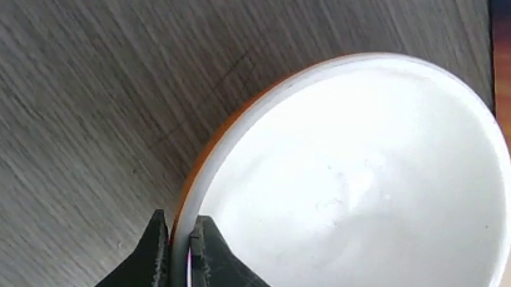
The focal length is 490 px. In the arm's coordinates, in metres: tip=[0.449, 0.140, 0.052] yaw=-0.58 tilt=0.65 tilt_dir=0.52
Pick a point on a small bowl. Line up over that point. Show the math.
Small bowl: at (362, 177)
Going straight down, the gripper lands at: (154, 184)
Offset right in the image ≈ 0.070 m
Offset up in the image ≈ 0.005 m
Image right, in the arm's axes = (cos(yaw), sin(yaw)) = (cos(-0.58), sin(-0.58)) = (0.836, -0.548)
Image up, in the arm's axes = (-sin(yaw), cos(yaw)) = (0.548, 0.836)
Move = offset right × image right + offset up × image up = 0.070 × (0.836, -0.548) + 0.005 × (0.548, 0.836) = (0.061, -0.034) m
Target = tip + move = (0.449, 0.140) + (0.061, -0.034) = (0.510, 0.106) m
Distance to move = √(0.061² + (-0.034)²) = 0.070 m
Lined up before the move (within 0.02 m)? 0.070 ≥ 0.02, so no
